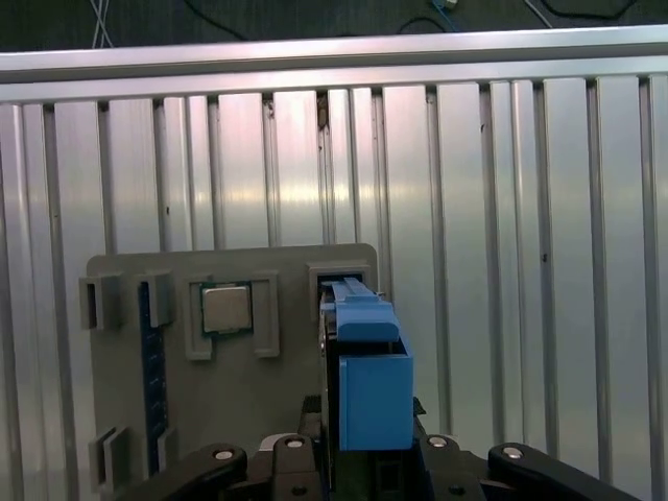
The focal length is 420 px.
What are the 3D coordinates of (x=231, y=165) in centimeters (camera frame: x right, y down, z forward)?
(-7.3, -6.6, 30.3)

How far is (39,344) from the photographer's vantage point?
30.2 centimetres

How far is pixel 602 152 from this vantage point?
1.001 ft

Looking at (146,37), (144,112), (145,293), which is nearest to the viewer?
(145,293)

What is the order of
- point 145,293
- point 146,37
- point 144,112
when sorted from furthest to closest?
point 146,37
point 144,112
point 145,293

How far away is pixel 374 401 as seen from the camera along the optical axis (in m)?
0.113

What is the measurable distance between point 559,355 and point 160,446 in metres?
0.293

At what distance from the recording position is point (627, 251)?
308mm

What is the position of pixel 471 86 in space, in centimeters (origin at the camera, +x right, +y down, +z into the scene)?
(10.3, -12.5, 30.4)

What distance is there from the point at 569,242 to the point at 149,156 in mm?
317

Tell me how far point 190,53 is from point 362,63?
12.6 cm

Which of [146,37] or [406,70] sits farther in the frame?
[146,37]

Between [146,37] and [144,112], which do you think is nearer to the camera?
[144,112]

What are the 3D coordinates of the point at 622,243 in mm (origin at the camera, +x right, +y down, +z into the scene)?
(218, -9, 308)

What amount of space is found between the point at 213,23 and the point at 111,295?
1.081m

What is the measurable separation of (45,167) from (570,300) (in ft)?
1.316

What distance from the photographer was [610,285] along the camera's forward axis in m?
0.308

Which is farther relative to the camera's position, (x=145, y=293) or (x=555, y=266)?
(x=555, y=266)

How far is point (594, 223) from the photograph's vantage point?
309 millimetres

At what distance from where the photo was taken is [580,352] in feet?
1.012

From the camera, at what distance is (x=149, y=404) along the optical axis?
10.83 inches

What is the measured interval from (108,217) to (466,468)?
0.293 m

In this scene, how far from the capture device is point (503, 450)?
0.364ft
